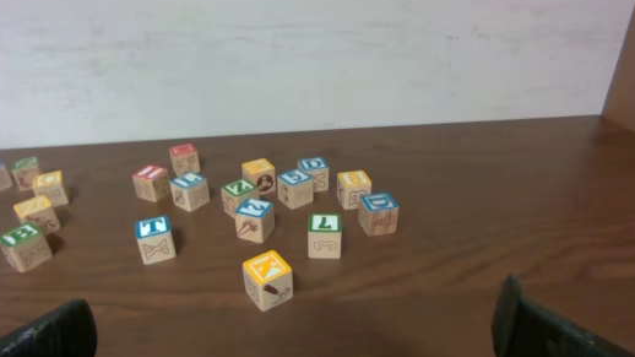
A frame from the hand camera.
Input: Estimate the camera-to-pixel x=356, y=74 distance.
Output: roughly 59.8 centimetres
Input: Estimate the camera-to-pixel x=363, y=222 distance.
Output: roughly 40.2 centimetres
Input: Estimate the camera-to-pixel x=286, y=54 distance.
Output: roughly 56.9 centimetres
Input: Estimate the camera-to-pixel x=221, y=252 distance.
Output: roughly 37.3 centimetres
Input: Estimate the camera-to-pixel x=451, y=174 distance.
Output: roughly 50.6 centimetres
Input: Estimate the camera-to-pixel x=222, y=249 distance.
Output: roughly 37.4 centimetres
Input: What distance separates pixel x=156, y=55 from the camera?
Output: roughly 54.1 centimetres
